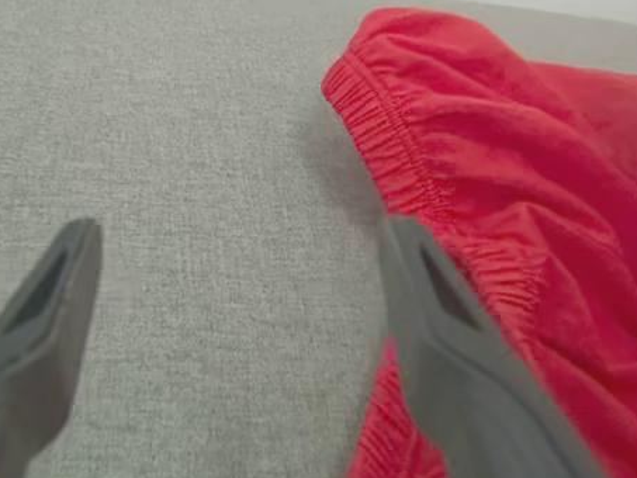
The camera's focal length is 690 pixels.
Prompt: please estimate depth for pixel (629, 384)
Round it.
Response: 19 centimeters.

Prompt: Compare pixel (86, 152) with pixel (72, 464): which one is closer to the camera?
Response: Pixel (72, 464).

Prompt: What distance is there between pixel (308, 305) and pixel (629, 384)? Round it.
Response: 9 centimeters.

Prompt: Which is closer to where the photo was taken from, pixel (385, 186) or pixel (488, 474)?
Response: Pixel (488, 474).

Prompt: What's the depth to pixel (308, 305)? Round it.
Response: 21 centimeters.

Prompt: Find the distance between pixel (491, 250) and the camera. Round it.
Response: 20 centimeters.

